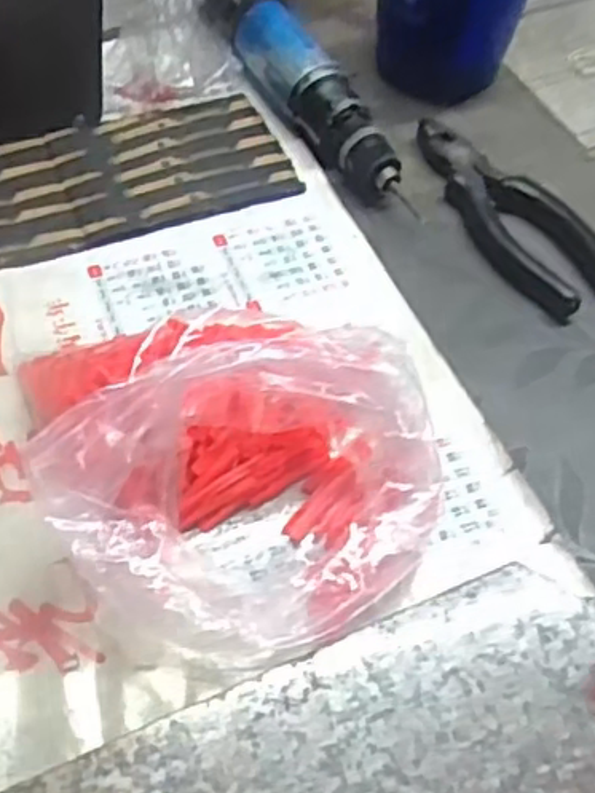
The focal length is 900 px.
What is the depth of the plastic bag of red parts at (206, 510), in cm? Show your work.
Endpoints: (28, 480), (442, 480)
Actual size ≈ 16.8 cm
Size in pixels = 442 - 28 = 414 px
Depth = focal length * actual size / size in pixels = 900 * 16.8 / 414 = 36.5 cm
